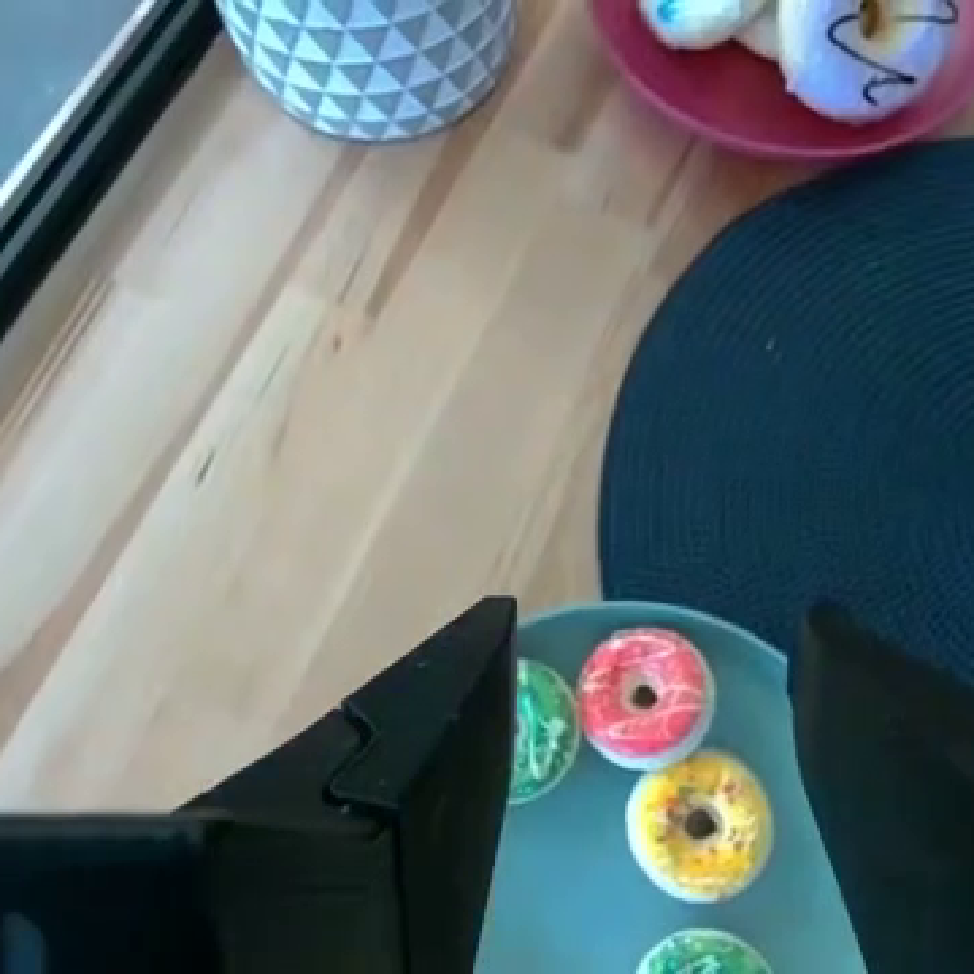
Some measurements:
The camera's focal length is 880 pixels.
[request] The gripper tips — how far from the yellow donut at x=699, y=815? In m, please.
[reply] roughly 0.224 m
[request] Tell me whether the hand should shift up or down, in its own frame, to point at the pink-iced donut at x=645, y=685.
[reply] down
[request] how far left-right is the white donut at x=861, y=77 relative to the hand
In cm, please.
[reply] 11.3 cm to the right
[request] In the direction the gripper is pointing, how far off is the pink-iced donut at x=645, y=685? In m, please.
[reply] roughly 0.175 m
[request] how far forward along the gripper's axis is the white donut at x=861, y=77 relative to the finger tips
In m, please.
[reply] roughly 0.340 m
